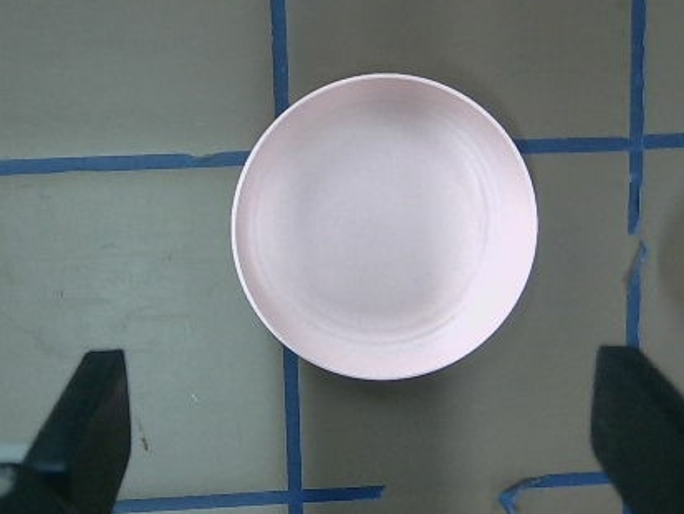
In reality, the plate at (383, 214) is 19.9 centimetres wide.
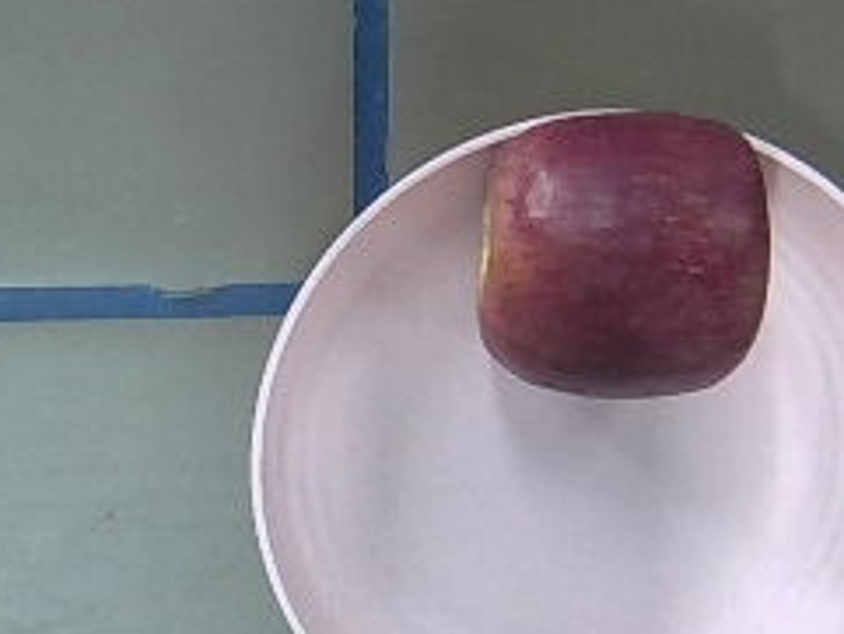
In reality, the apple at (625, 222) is 6.9 centimetres wide.
